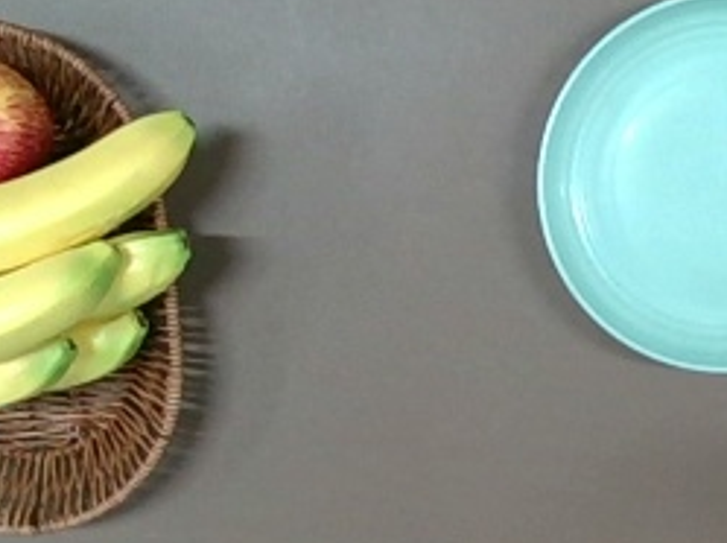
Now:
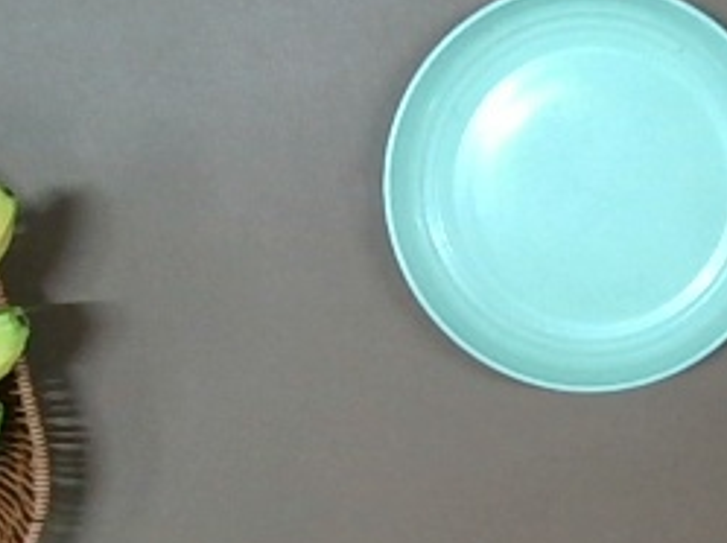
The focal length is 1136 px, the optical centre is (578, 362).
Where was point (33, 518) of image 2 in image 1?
[160, 434]
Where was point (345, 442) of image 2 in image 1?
[461, 396]
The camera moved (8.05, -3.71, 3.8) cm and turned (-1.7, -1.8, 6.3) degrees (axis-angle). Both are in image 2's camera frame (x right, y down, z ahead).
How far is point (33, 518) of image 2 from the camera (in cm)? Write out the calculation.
In image 1: (160, 434)
Lens distortion: small
Corrected for the turn = (160, 434) rotated by (1.7, 1.8, -6.3) degrees = (209, 443)
Disparity in x = 209 − 33 = 176 px
Pixels from centre = 209 − 578 = -369 px
Depth = (focal length × move right − pixels from centre × move ahead) / disparity = (1136 × 8.05 − (-369) × 3.8) / 176 = (9144.8 − (-1402.2)) / 176 = 10547 / 176 = 59.9 cm
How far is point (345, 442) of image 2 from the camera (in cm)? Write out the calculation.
In image 1: (461, 396)
Lens distortion: small
Corrected for the turn = (461, 396) rotated by (1.7, 1.8, -6.3) degrees = (500, 373)
Disparity in x = 500 − 345 = 155 px
Pixels from centre = 500 − 578 = -78 px
Depth = (focal length × move right − pixels from centre × move ahead) / disparity = (1136 × 8.05 − (-78) × 3.8) / 155 = (9144.8 − (-296.4)) / 155 = 9441.2 / 155 = 60.9 cm
